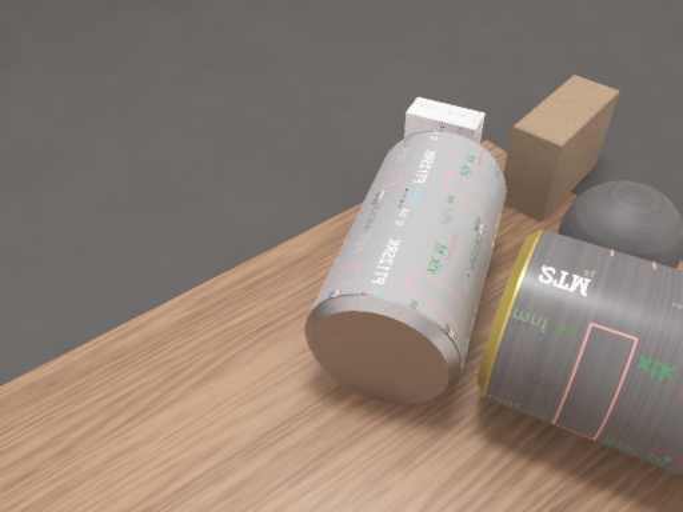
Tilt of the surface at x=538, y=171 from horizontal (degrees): 90°
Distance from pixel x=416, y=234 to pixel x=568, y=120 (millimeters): 136 mm
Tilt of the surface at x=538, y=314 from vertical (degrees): 53°
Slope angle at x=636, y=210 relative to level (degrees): 19°
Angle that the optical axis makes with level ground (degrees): 45°
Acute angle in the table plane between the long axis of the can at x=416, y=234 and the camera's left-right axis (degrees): 71°
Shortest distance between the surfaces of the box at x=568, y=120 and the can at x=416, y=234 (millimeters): 29 mm
